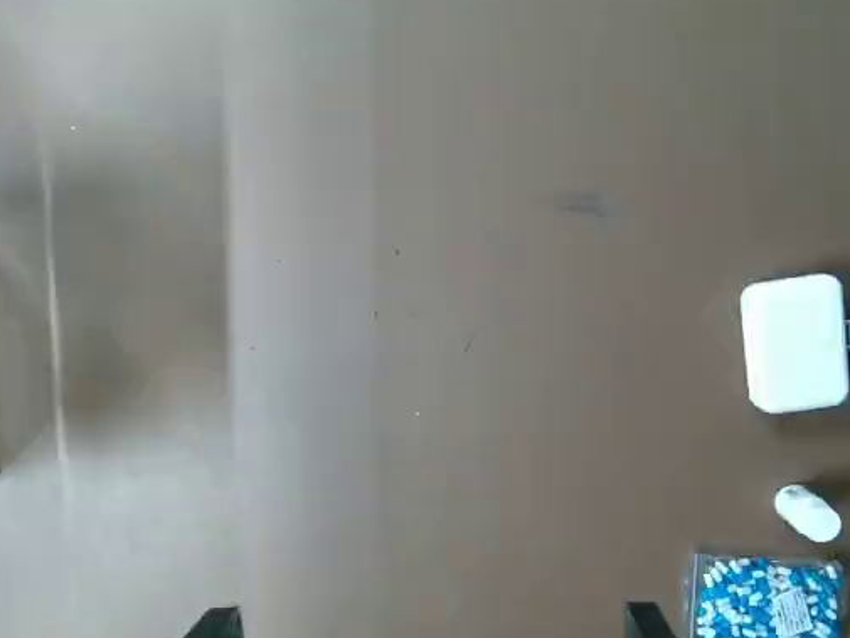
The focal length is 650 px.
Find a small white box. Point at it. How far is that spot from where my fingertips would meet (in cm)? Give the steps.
Where the fingertips would meet: at (439, 610), depth ≈ 15.6 cm
Small white box: at (796, 344), depth ≈ 51.7 cm
Ahead = object depth - fingertip depth = 51.7 - 15.6 = 36.1 cm
Right of the fingertips ≈ 26.5 cm
Down from the fingertips ≈ -8.4 cm
Straight-line distance = √(ahead² + right² + down²) = √(36.1² + 26.5² + (-8.4)²) = 45.6 cm
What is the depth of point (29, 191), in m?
0.57
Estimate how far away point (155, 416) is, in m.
0.59
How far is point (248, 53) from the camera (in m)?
0.54
